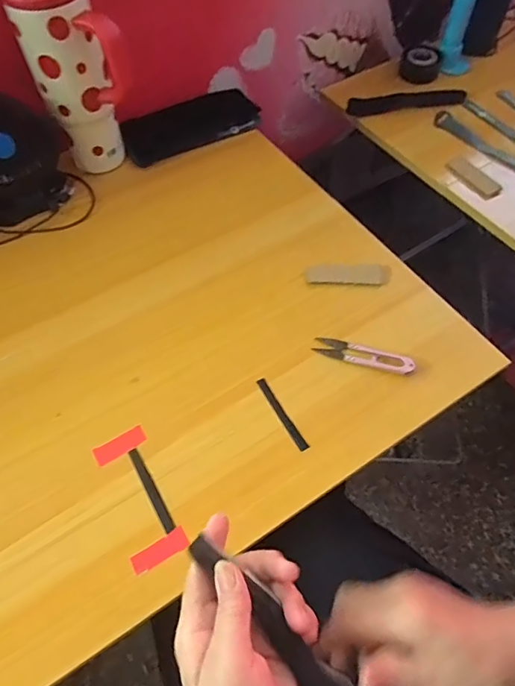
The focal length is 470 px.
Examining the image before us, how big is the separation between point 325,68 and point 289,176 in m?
0.329

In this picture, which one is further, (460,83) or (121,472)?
(460,83)

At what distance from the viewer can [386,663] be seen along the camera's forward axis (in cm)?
29.1

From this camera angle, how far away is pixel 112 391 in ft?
1.568

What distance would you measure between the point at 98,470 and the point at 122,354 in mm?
125

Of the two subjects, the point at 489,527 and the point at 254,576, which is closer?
the point at 254,576

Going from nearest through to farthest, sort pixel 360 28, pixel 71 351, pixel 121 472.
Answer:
pixel 121 472 < pixel 71 351 < pixel 360 28

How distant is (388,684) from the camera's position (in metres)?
0.284

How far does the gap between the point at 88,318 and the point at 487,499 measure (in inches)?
34.45

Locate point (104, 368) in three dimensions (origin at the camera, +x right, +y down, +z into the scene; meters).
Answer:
(-0.159, 0.027, 0.492)

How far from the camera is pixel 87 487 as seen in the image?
43.0 centimetres

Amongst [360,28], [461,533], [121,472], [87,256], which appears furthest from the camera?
[461,533]

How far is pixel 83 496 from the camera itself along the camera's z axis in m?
0.427

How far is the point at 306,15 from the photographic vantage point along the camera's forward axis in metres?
0.741

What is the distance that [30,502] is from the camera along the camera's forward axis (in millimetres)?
422

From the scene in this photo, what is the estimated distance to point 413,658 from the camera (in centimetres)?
30.0

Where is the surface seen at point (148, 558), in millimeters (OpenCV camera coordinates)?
(-92, 181, 397)

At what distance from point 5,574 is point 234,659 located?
239mm

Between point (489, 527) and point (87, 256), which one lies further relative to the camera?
point (489, 527)

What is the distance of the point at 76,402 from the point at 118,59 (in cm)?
37.8

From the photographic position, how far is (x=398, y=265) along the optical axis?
55.3cm

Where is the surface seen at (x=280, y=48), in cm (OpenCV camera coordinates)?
(3.7, -47.5, 76.3)

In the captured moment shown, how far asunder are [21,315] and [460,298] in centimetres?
91.9
